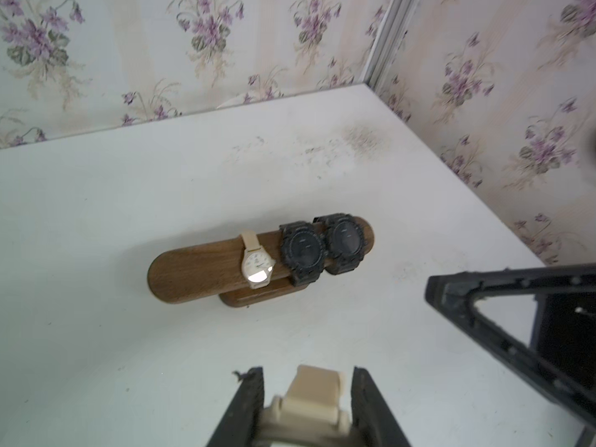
How much further from the lens than the surface at x=95, y=387 is the surface at x=483, y=393 (mm)?
Answer:
The surface at x=483, y=393 sits 69 millimeters further back.
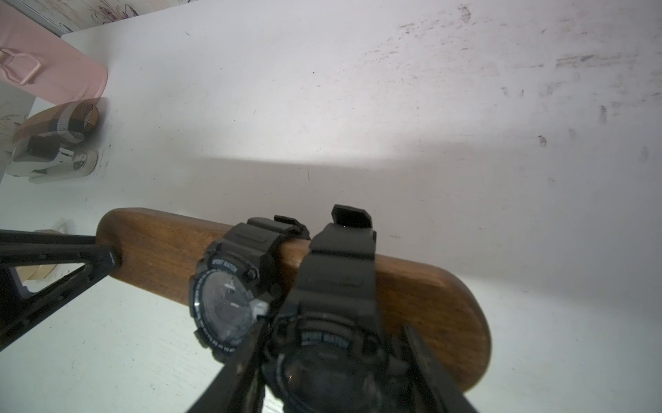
How much further from the lens than the surface at x=377, y=183 is the surface at x=145, y=340 (mm)?
Answer:
The surface at x=145, y=340 sits 42 millimeters further back.
